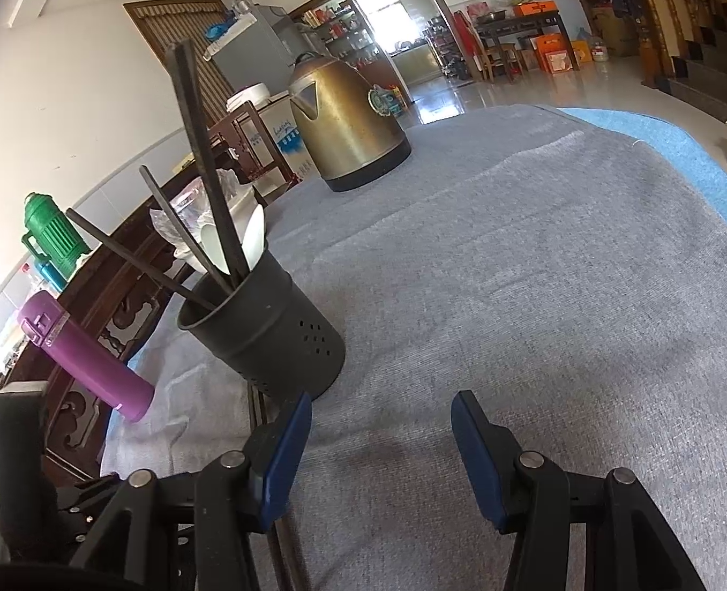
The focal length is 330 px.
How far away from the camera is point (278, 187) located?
60.55 inches

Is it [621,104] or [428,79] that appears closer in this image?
[621,104]

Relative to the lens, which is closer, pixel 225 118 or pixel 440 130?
pixel 440 130

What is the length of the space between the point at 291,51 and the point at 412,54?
7.568 feet

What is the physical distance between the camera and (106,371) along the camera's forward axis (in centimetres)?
31.9

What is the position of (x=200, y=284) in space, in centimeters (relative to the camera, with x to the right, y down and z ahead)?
(-11.8, -0.9, 21.9)

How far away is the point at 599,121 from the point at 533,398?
1.202 feet

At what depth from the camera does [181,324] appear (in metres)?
0.185

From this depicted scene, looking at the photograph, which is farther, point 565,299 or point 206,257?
point 206,257

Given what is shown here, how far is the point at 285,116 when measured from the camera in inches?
78.28

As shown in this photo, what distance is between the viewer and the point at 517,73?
2.924 m

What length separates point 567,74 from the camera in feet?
7.701

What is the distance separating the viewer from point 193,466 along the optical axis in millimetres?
233

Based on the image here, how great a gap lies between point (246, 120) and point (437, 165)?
137.5 cm

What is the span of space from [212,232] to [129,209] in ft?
5.871

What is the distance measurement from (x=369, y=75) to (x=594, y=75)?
2.750m

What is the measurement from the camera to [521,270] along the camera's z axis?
21.0 centimetres

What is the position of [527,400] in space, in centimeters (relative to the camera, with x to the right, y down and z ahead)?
(8.4, 5.3, 14.7)

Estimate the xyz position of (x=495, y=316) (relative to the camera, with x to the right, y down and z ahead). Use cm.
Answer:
(8.3, 1.3, 19.6)

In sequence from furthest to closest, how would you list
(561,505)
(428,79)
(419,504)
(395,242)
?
(428,79)
(395,242)
(419,504)
(561,505)

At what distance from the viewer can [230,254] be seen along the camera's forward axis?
0.160m

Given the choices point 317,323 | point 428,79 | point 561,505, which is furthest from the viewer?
point 428,79

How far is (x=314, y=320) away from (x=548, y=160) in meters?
0.286
